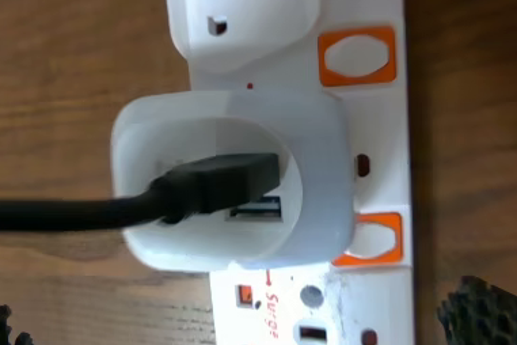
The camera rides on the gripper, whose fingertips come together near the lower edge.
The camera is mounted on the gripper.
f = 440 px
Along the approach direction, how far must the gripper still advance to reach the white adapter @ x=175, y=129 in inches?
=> 1.4 inches
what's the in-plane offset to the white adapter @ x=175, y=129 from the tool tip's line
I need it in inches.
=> 0.4 inches left, then 1.3 inches up
